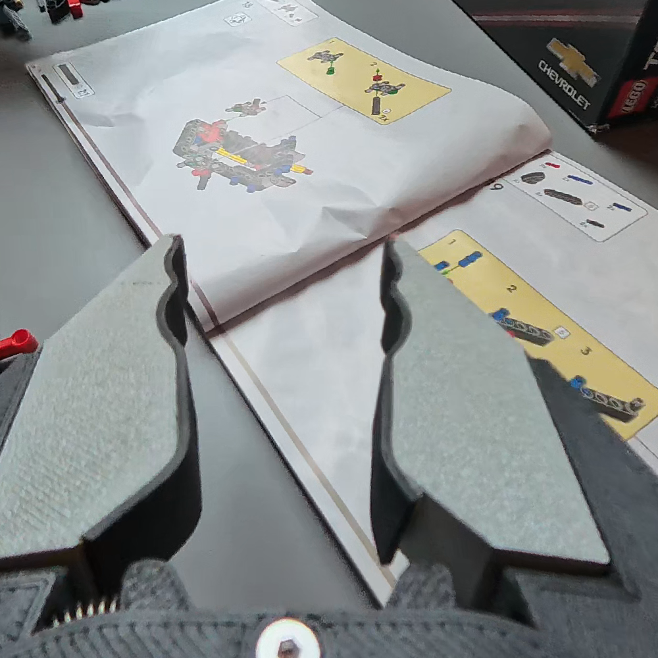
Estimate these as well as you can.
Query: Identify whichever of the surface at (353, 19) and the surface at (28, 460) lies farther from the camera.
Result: the surface at (353, 19)
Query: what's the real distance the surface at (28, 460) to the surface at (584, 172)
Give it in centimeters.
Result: 25.9 cm
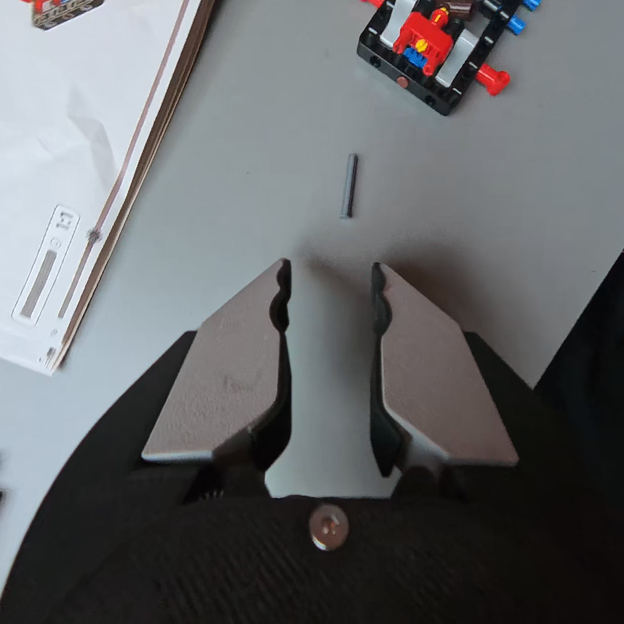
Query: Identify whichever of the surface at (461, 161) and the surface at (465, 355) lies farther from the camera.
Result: the surface at (461, 161)
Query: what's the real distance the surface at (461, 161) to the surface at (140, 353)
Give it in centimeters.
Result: 18.4 cm
